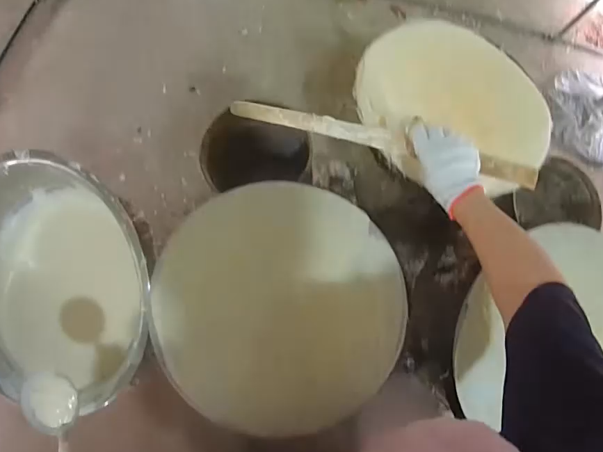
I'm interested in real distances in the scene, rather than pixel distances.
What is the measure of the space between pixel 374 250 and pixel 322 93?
1113 millimetres

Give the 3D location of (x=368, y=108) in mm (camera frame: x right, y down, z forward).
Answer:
(115, -200, 708)

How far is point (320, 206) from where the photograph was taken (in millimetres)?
642

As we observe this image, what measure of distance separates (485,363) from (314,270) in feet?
0.987

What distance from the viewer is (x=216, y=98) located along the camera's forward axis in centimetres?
160.4

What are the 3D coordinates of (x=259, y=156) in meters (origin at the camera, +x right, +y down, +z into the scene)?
(-0.139, -0.230, 1.395)

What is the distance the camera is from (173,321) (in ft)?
1.997

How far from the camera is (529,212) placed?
4.537ft

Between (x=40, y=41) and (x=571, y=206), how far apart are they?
7.801 ft

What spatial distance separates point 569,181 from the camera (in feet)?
3.523

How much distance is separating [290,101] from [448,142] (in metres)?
1.141

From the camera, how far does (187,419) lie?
123.1cm

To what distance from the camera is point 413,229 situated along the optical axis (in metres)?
0.970

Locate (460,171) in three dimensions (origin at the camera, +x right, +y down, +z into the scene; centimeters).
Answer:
(22.5, -7.3, 57.0)

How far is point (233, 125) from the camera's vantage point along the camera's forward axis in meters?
1.317

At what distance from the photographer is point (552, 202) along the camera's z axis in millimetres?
1226
